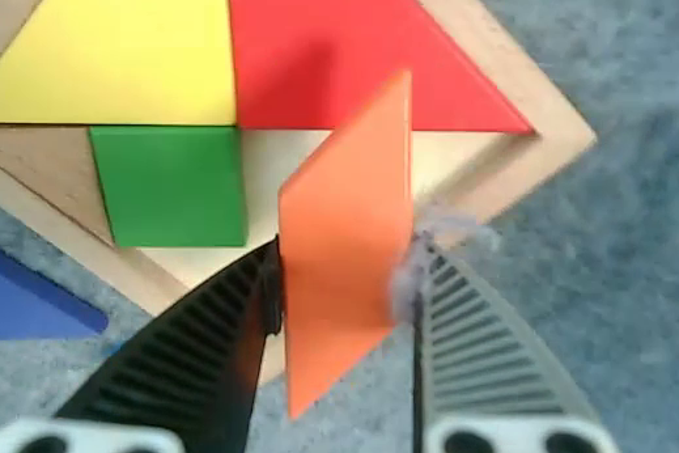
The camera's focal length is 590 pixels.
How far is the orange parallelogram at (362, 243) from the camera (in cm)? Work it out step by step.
Physical size ≈ 2.5 cm
Edge pixels: (279, 244), (409, 243)
Size in pixels = sqrt((409 - 279)^2 + (244 - 243)^2) = 130 px
Distance = focal length * physical size / size in pixels = 590 * 2.5 / 130 = 11.3 cm
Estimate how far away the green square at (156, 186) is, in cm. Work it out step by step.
Physical size ≈ 3.6 cm
Edge pixels: (100, 186), (242, 186)
Size in pixels = 242 - 100 = 142 px
Distance = focal length * physical size / size in pixels = 590 * 3.6 / 142 = 15.0 cm
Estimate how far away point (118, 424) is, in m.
0.080
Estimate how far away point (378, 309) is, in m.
0.120
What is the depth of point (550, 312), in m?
0.173
